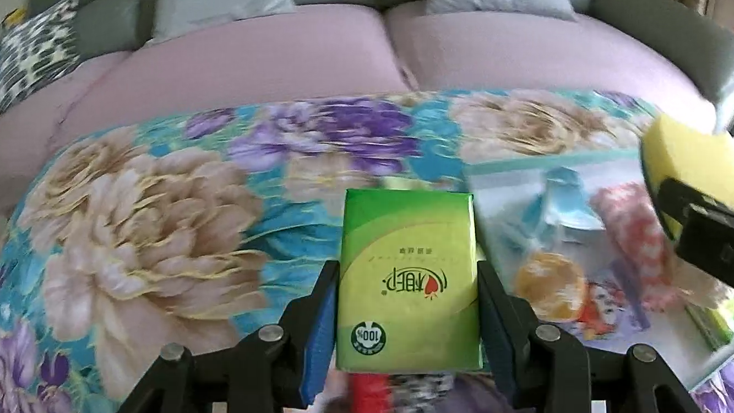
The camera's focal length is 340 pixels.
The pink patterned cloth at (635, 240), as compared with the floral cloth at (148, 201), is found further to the right in the image.
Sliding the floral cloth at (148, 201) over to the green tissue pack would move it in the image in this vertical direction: down.
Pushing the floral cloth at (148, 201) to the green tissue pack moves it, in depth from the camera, closer
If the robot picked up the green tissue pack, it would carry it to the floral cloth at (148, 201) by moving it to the left in the frame.
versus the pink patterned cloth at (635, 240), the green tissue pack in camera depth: closer
